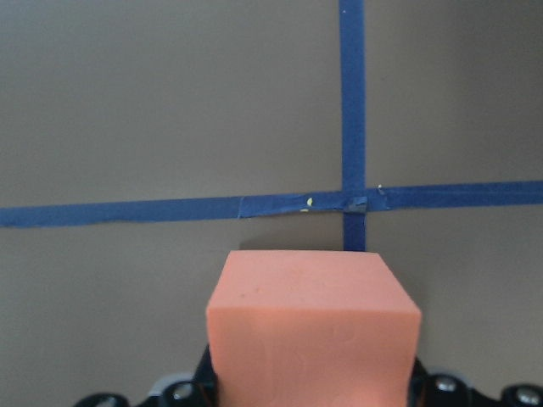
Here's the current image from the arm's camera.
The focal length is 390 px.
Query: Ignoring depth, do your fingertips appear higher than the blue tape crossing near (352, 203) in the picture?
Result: no
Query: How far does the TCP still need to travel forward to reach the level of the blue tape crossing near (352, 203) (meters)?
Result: around 0.015 meters
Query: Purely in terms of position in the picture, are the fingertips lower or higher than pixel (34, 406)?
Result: higher
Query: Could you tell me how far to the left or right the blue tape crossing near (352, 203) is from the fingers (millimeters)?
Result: 22 millimeters to the right
